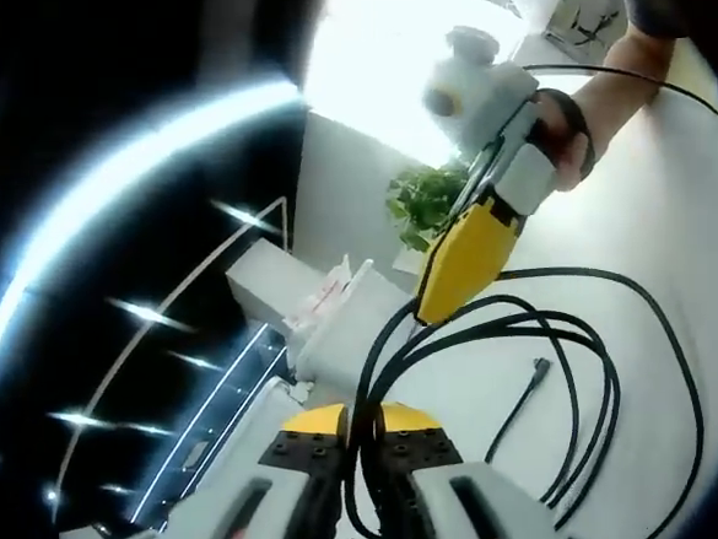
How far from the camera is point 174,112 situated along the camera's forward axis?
1.380m

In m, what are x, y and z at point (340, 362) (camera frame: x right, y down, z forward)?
(-0.048, 0.240, 0.639)

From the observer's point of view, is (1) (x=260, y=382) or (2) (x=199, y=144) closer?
(2) (x=199, y=144)

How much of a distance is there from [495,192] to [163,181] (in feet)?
8.146

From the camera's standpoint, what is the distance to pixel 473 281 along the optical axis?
0.102 meters

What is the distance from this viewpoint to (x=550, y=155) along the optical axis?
0.333 ft

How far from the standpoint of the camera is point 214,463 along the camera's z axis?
0.422 metres

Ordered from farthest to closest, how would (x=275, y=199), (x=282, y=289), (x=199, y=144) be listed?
(x=275, y=199), (x=282, y=289), (x=199, y=144)

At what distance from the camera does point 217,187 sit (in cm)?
233.7

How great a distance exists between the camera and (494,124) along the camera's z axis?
0.129 m

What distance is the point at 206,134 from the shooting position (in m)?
1.815

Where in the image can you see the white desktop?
(697, 262)

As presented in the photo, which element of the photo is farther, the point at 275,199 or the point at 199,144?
the point at 275,199

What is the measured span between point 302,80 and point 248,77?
726mm

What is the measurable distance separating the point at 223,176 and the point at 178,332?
80.56 inches

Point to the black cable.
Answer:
(576, 410)

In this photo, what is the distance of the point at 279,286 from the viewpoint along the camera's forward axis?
295.9cm

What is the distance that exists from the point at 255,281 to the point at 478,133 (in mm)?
3082

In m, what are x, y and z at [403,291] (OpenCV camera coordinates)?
(0.143, 0.071, 0.829)
